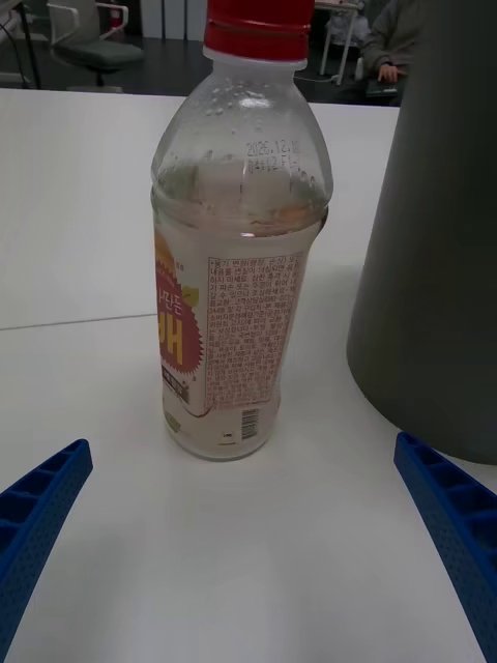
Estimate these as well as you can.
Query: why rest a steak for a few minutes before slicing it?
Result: Resting helps the meat hold onto its juices when it's cut.
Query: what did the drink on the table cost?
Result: Can't tell the price from the photo.
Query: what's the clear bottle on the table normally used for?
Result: It's normally used for holding a drink.
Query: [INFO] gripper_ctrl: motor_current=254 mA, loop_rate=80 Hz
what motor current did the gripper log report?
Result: 254 mA
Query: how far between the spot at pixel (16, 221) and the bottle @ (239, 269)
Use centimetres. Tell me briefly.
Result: About 32.8 centimetres, straight-line.
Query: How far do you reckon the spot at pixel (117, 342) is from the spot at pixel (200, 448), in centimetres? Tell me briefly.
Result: My estimate is 10.7 centimetres.
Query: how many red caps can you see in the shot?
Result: There is one red cap.
